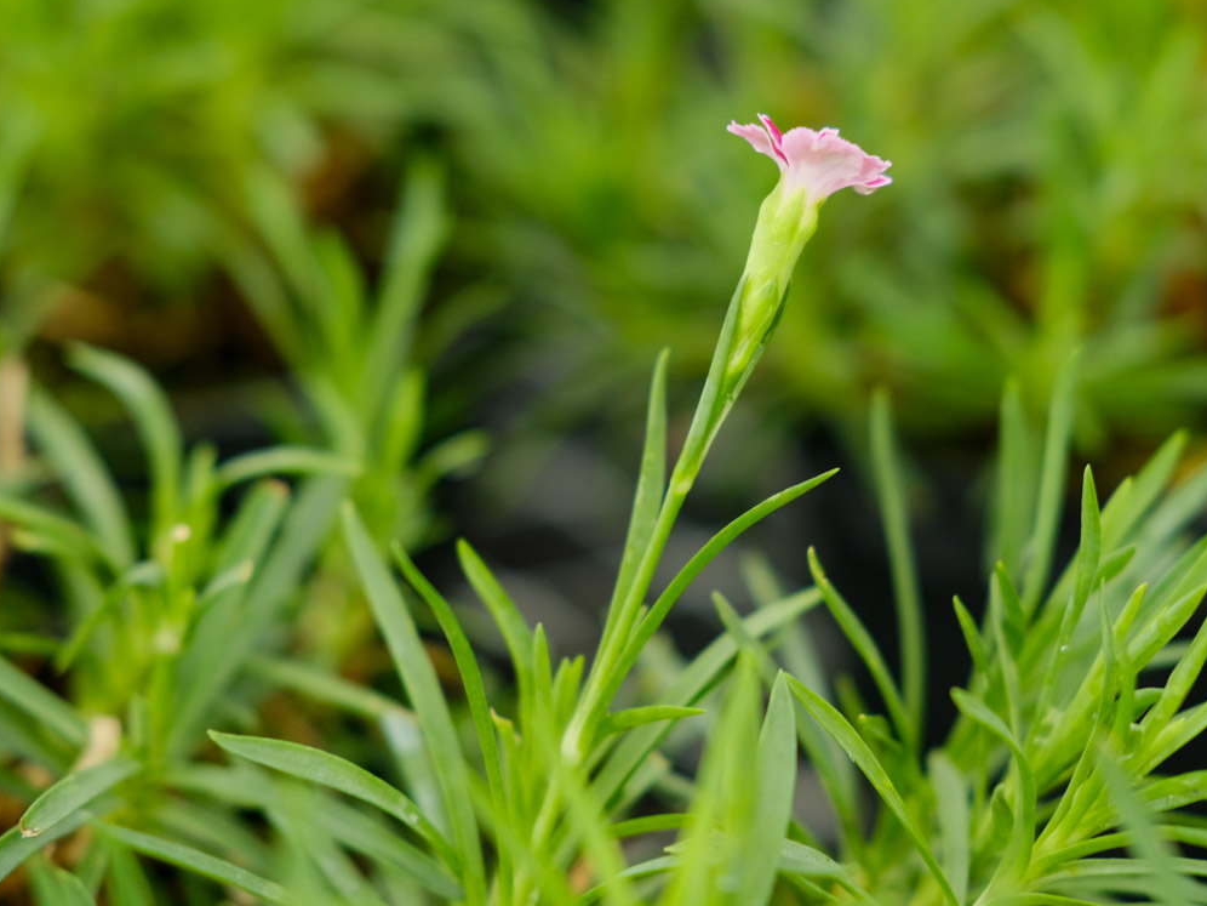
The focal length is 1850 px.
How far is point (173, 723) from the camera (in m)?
0.24
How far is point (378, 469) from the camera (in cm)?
28.0
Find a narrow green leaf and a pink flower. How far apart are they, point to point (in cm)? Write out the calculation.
Narrow green leaf: at (898, 559), depth ≈ 24.8 cm
Pink flower: at (814, 159), depth ≈ 20.3 cm
Gap in the image plane ≈ 5.2 cm
Depth gap = 24.8 - 20.3 = 4.5 cm
Straight-line distance = sqrt(gap in the image plane^2 + depth gap^2) = sqrt(5.2^2 + 4.5^2) = 6.9 cm
